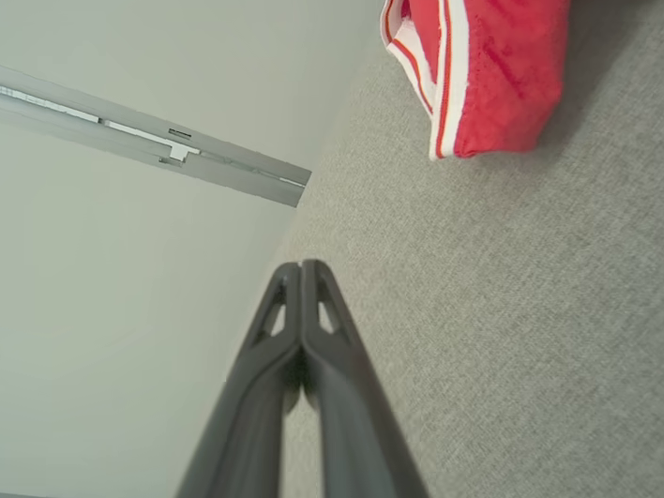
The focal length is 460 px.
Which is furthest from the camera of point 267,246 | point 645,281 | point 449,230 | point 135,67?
point 267,246

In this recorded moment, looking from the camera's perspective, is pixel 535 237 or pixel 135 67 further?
pixel 135 67

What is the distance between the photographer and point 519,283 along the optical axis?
0.618 ft

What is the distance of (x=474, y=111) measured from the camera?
0.587 feet

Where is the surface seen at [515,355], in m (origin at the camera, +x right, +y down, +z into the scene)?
(0.068, 0.040, 0.182)

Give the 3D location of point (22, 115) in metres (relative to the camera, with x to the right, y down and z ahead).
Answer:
(-0.436, -0.188, 0.607)

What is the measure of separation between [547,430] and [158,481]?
3.927ft

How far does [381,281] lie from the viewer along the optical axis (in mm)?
271

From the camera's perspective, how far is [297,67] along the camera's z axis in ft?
2.298

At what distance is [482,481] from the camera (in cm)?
18.2

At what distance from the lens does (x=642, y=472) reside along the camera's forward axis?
0.455ft

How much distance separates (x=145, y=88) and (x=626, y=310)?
671mm

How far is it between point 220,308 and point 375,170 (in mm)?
641

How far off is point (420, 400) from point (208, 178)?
58.3cm

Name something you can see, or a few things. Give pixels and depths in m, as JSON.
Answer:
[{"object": "jersey", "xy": [492, 24], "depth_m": 0.169}]

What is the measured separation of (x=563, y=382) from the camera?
16.4 centimetres

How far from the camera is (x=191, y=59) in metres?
0.655

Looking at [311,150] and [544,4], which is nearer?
[544,4]
